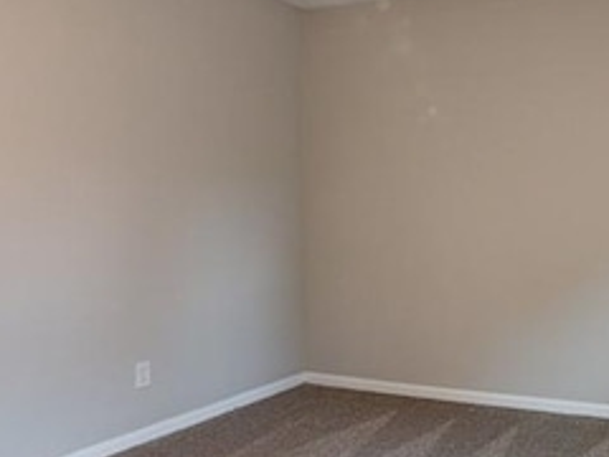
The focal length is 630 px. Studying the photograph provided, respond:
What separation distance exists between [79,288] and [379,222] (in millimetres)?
1692

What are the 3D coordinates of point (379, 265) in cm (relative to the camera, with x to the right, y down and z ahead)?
(51, 24, 406)

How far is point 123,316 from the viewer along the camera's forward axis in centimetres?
340

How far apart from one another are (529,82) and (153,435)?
108 inches

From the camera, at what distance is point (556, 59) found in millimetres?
3315

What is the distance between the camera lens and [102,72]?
3.31 m

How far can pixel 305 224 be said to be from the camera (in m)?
4.36

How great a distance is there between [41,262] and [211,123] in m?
1.16

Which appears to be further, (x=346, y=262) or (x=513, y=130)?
(x=346, y=262)

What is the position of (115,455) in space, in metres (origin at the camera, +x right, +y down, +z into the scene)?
(-0.81, 1.07, 3.31)

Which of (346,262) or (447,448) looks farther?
(346,262)

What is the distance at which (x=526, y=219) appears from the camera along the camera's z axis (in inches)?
136

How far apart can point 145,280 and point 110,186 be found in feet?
1.63

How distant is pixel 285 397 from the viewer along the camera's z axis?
13.3ft

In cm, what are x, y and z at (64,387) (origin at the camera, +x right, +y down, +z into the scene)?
(-98, 70, 318)

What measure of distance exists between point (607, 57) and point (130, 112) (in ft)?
8.09

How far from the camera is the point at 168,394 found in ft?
11.8

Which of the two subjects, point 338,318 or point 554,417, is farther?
point 338,318

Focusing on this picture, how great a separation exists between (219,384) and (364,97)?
1.93 metres

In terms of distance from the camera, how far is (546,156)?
11.0ft

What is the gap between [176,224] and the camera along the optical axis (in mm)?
3623
